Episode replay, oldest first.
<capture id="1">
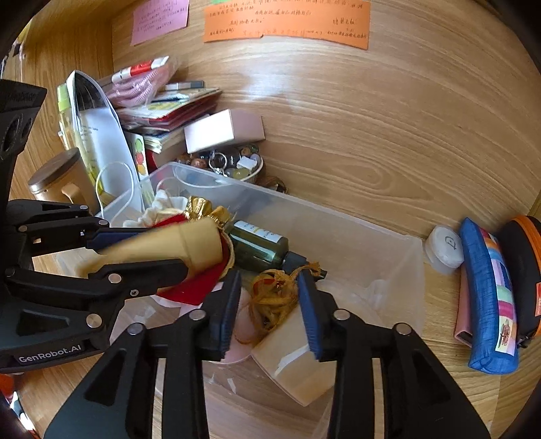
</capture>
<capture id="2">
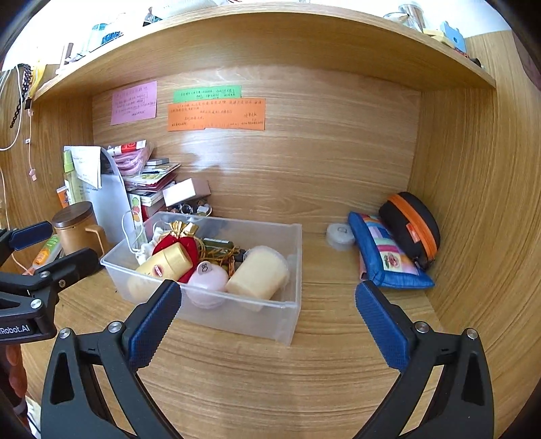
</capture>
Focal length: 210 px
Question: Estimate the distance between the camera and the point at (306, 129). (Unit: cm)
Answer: 36.1 cm

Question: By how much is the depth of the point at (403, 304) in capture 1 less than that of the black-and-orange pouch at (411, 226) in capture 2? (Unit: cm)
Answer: 16.0 cm

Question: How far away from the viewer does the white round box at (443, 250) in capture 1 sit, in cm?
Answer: 19.2 cm

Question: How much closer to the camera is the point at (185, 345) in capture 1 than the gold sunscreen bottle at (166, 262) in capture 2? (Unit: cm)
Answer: 18.7 cm

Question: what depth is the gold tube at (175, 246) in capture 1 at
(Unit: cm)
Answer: 12.0 cm

